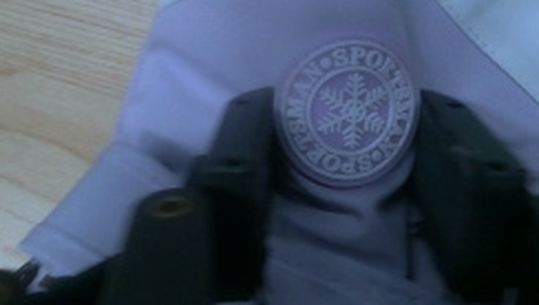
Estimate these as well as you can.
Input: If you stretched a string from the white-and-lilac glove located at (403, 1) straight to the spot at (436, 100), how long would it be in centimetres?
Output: 2.7 cm
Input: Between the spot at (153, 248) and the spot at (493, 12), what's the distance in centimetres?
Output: 8.8 cm
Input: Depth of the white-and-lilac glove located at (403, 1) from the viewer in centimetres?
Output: 10.5 cm
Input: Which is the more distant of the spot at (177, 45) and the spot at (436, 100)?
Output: the spot at (177, 45)
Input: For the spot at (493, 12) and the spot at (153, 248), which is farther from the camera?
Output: the spot at (493, 12)
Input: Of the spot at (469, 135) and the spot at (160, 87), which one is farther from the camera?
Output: the spot at (160, 87)
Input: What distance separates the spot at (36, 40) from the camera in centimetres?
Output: 14.1 cm
